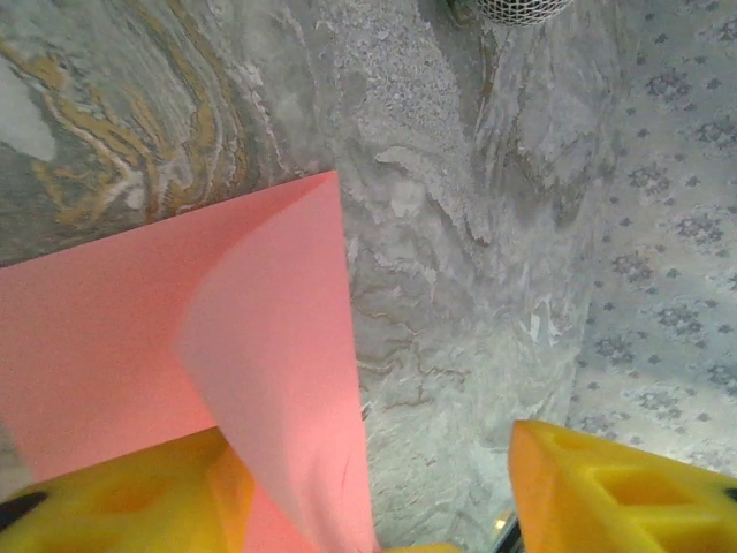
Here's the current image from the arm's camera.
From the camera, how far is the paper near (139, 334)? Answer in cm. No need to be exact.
10 centimeters
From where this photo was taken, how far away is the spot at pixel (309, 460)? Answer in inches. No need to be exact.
6 inches
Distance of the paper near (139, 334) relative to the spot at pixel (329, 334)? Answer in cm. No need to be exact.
7 centimeters
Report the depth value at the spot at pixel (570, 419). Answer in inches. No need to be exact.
25 inches
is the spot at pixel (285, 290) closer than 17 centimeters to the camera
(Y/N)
Y
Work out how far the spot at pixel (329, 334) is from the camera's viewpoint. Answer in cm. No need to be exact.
15 centimeters
